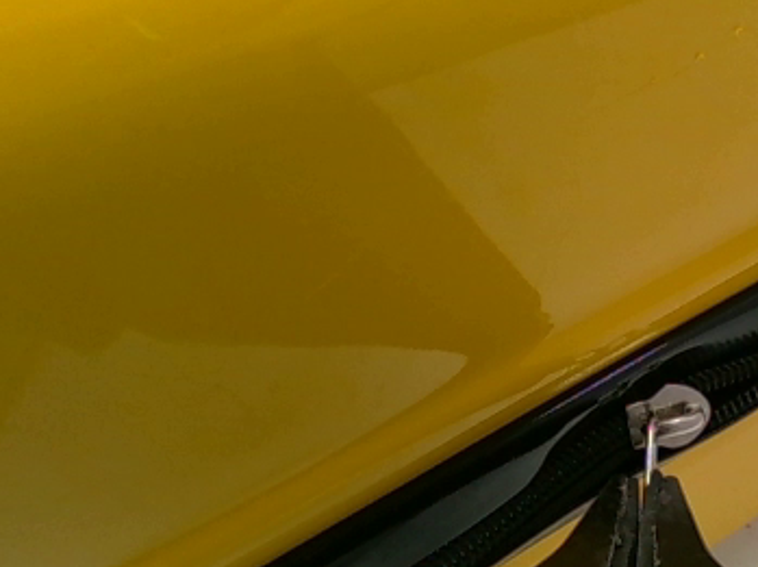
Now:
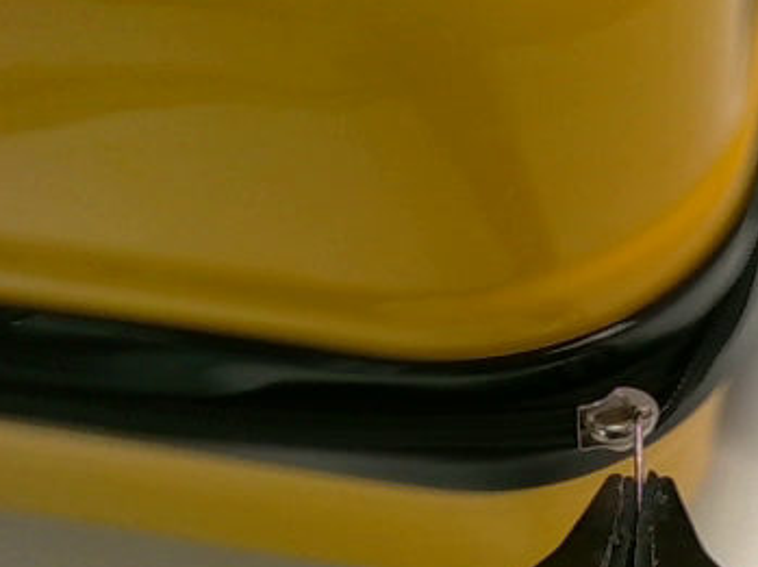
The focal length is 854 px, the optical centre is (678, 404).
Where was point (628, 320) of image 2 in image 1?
moved
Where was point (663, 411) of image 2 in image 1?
moved
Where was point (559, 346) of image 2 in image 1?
moved
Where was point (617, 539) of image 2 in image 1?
on the gripper
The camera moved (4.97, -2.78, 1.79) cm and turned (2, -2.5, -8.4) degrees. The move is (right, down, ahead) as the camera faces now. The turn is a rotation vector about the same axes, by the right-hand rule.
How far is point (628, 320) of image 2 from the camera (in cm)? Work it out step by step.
Same point in image 1: it moved, so can't triangulate
Depth ≈ 15.4 cm
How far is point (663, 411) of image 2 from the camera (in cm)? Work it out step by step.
Same point in image 1: it moved, so can't triangulate
Depth ≈ 16.6 cm
